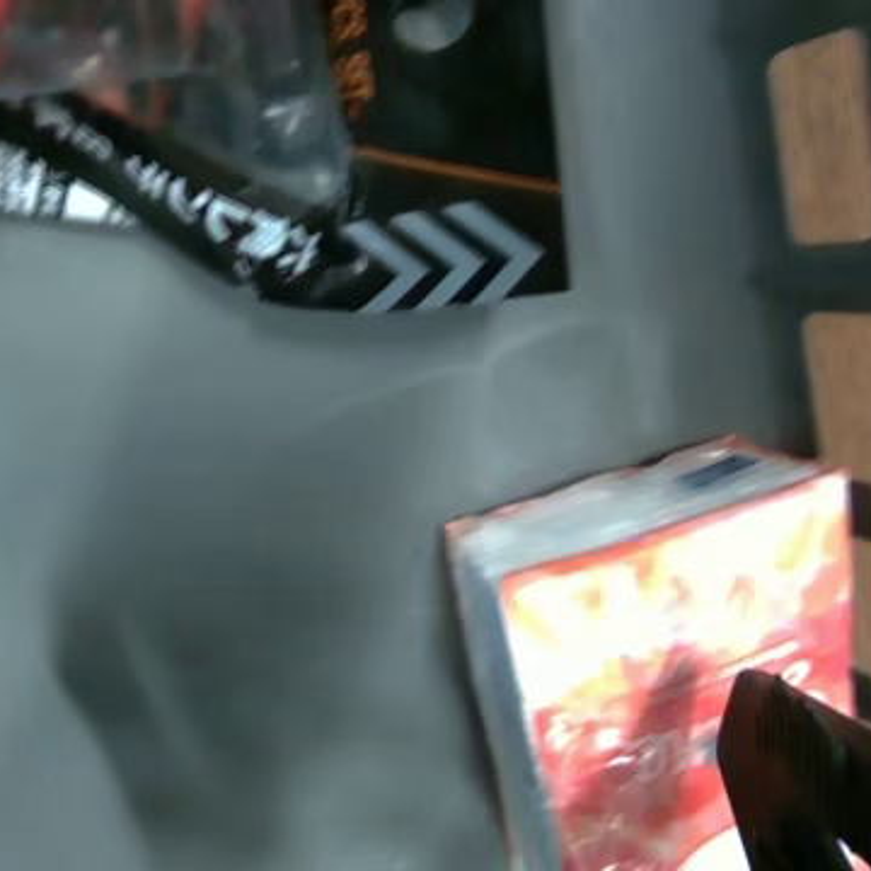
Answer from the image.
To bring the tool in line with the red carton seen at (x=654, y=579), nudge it right.
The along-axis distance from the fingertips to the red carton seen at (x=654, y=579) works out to 17 millimeters.
